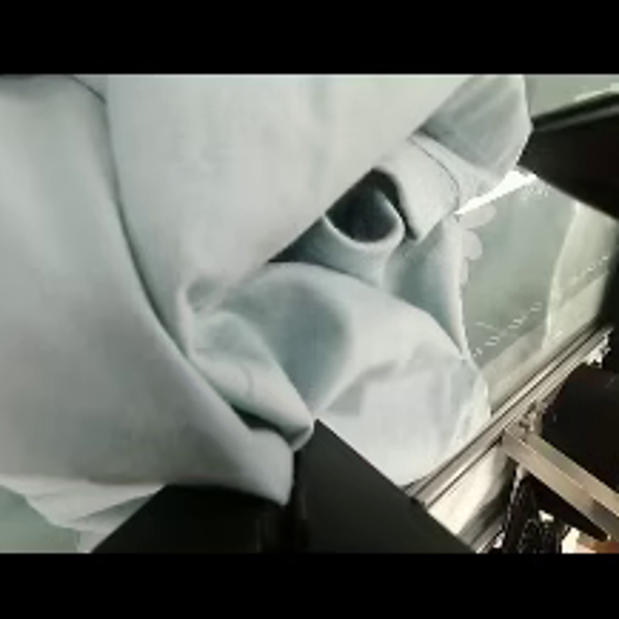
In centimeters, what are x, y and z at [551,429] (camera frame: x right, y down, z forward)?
(18.4, 9.1, 52.2)

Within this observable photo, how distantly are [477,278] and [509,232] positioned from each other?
0.038 meters

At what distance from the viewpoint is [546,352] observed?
21.12 inches

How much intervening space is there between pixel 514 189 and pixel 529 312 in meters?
0.113

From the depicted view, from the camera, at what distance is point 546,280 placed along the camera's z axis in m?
0.493

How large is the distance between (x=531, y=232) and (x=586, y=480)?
17.5 centimetres

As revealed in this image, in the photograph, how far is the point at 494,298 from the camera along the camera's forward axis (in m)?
0.439

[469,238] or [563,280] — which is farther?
[563,280]

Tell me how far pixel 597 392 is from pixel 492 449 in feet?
0.334

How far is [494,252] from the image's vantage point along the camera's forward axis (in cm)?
41.9

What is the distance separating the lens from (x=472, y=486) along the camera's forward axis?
0.497 m

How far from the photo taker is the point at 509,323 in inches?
18.44

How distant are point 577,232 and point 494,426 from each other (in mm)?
154

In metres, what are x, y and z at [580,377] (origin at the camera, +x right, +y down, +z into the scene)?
(0.211, 0.053, 0.538)

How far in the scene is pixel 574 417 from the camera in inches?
20.31

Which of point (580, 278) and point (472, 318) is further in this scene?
point (580, 278)

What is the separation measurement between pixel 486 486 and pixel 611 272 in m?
0.212

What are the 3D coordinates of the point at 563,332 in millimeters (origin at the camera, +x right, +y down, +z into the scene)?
(202, 18, 550)

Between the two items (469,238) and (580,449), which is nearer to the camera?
(469,238)

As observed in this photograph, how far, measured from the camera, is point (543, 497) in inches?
20.78

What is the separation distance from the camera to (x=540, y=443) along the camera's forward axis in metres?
0.499
